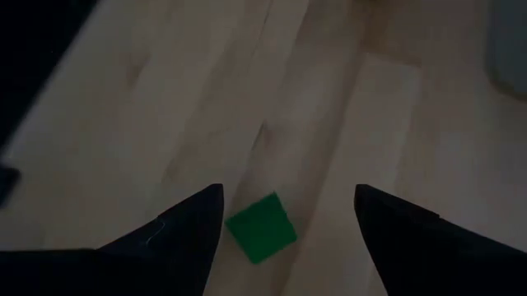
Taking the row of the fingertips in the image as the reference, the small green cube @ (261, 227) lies below it.
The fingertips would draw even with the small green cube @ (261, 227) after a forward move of 0.036 metres.
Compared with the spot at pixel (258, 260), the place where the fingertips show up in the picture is higher.
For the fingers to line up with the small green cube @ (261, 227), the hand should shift 0.014 metres left.
